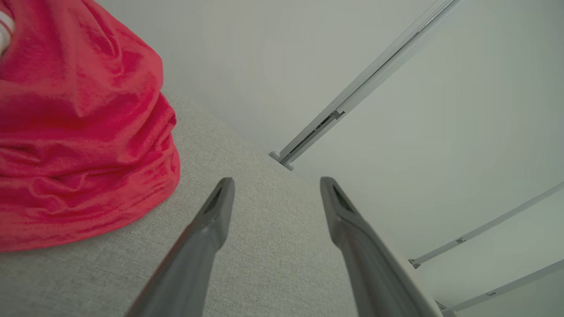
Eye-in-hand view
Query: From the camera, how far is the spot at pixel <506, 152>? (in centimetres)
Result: 80.7 cm.
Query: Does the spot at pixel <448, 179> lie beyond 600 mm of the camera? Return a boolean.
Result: True
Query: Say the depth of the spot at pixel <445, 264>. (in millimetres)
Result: 1225 mm.
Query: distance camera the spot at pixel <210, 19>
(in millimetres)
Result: 570 mm.
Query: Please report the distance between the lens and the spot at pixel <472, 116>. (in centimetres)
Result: 73.0 cm.
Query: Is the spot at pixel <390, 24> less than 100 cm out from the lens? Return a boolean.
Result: True
